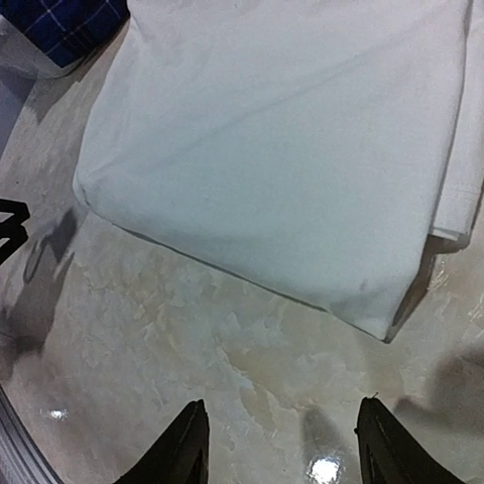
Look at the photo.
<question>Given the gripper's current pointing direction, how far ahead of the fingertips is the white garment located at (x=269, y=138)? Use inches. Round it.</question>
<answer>4 in</answer>
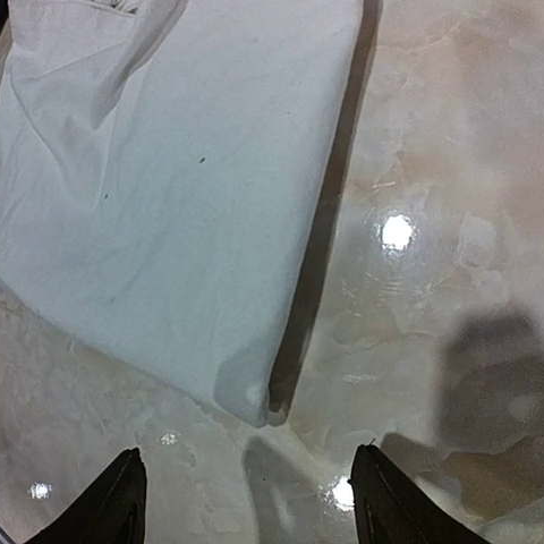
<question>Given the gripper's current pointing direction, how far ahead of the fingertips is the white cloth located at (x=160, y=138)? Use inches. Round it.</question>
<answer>4 in</answer>
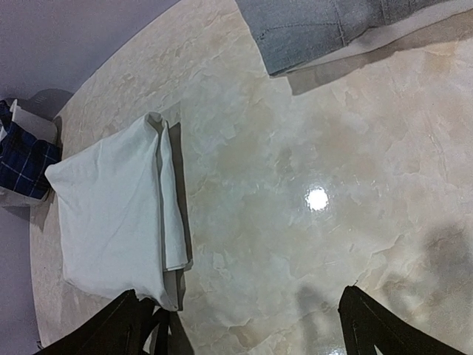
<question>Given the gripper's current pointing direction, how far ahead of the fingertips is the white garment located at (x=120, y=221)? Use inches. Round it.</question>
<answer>6 in</answer>
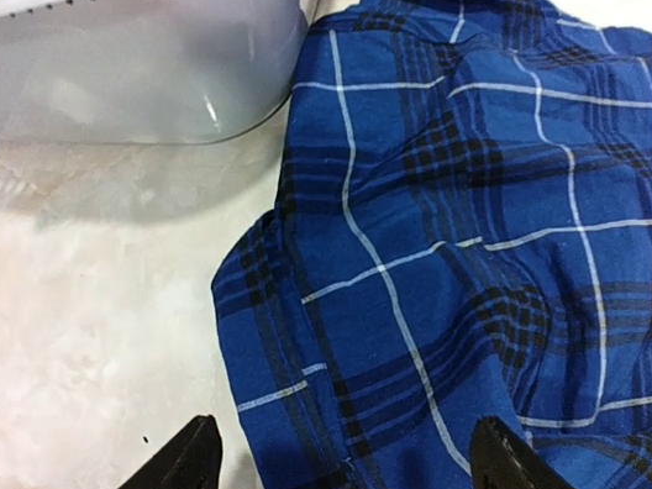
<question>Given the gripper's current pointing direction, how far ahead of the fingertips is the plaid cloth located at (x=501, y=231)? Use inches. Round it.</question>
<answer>5 in</answer>
